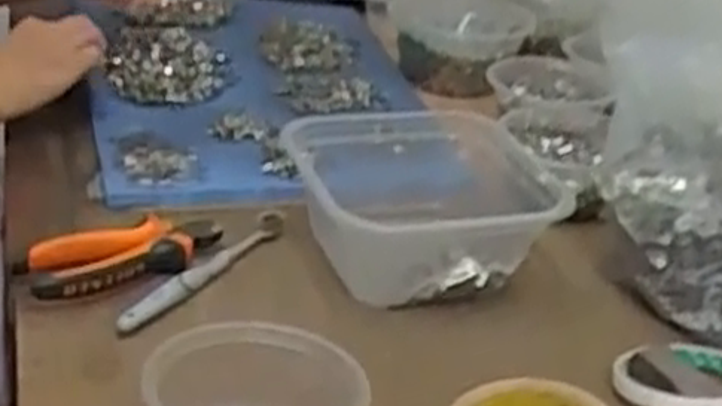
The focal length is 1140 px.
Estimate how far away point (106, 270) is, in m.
0.764
